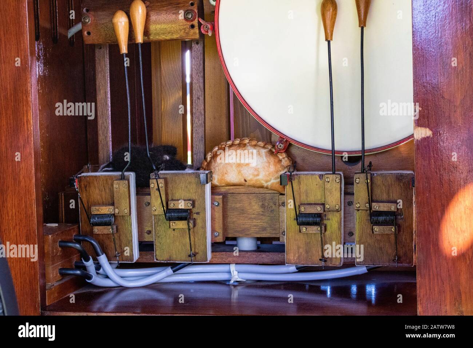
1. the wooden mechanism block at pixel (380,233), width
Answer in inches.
3.3 inches
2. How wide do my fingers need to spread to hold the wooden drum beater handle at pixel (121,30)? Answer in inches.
0.8 inches
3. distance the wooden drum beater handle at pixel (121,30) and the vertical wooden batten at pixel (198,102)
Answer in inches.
6.5 inches
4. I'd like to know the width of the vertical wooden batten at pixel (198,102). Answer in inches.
0.8 inches
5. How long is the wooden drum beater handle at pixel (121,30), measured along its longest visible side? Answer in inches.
2.6 inches
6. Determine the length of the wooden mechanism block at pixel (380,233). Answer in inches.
5.4 inches
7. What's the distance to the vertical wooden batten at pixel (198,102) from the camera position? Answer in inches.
46.1 inches
